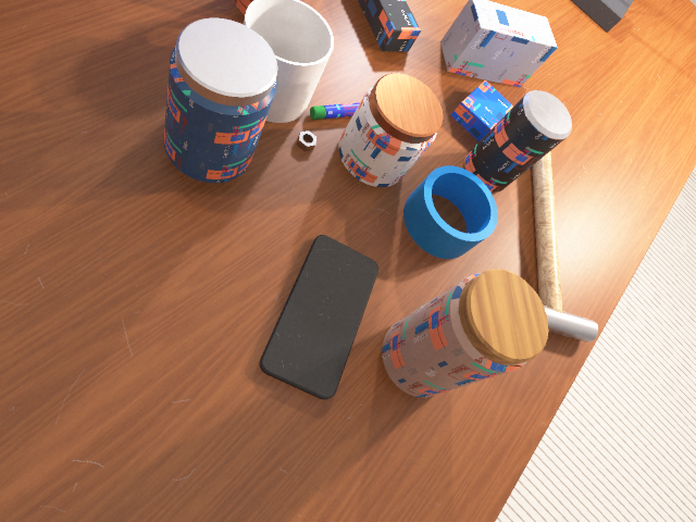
From the lens, the hammer at <550, 259> is about 597 millimeters away.
Checking the jar at <218, 98> against the point at <446, 14>, the farther from the camera turns out to be the point at <446, 14>.
In this image, the depth of the point at <211, 56> is roughly 394 millimeters.
The 3D distance between the hammer at <550, 259> and the jar at <218, 98> comes to 422 millimeters.
From the lens, the point at <433, 76> is about 689 millimeters away.
The distance from the camera to the point at <613, 323> exceeds that to the point at <597, 88> by 739 millimeters.
The point at <597, 88> lies at a distance from the point at <433, 76> of about 333 millimeters.
